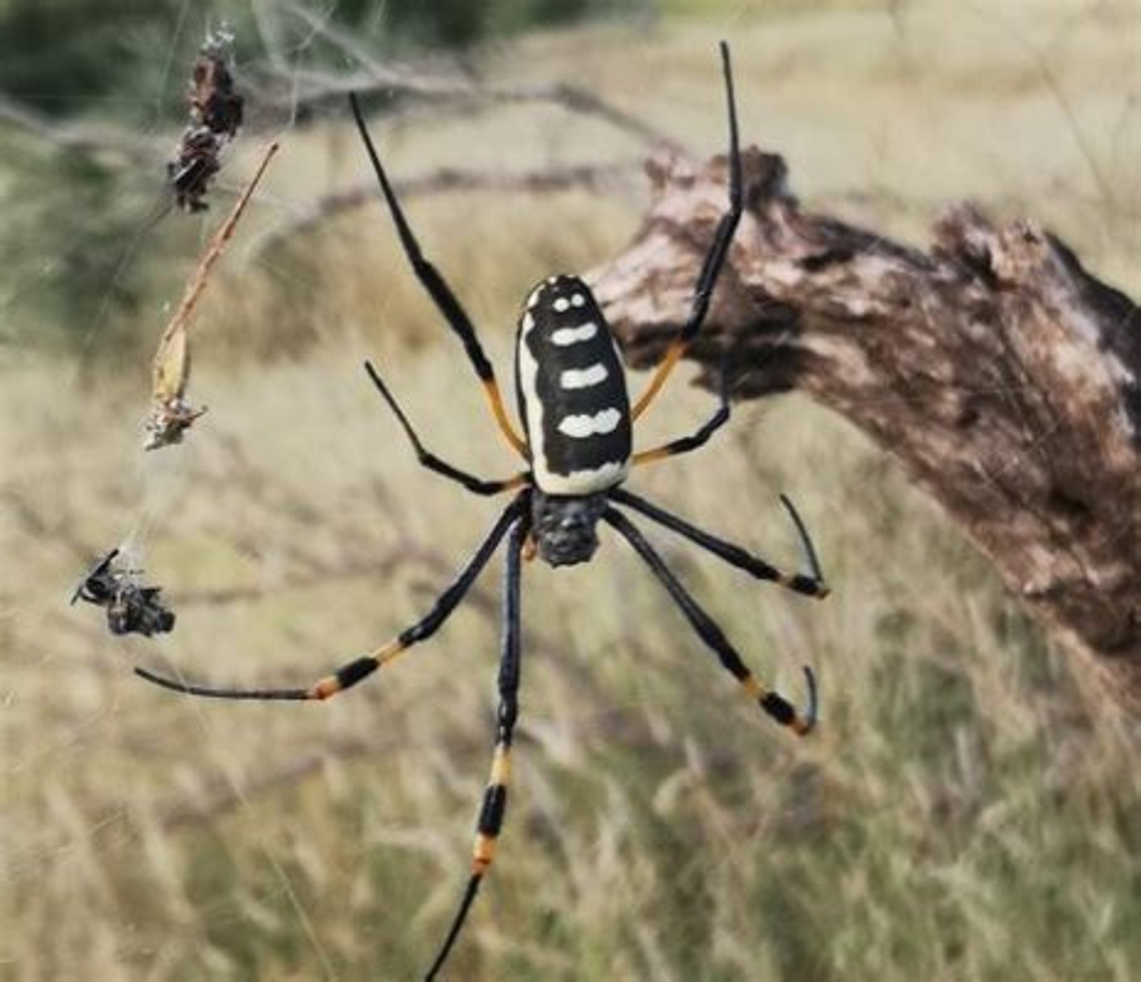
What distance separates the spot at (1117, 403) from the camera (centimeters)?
Estimated at 58.7 centimeters.

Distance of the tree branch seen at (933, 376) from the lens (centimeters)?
It's roughly 58.4 centimeters from the lens.

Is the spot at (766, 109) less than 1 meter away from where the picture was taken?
yes

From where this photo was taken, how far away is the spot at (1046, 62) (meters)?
0.632 meters, roughly.

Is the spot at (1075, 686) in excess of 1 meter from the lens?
no

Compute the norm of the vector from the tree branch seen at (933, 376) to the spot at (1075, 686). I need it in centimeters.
About 8.0 centimeters, straight-line.

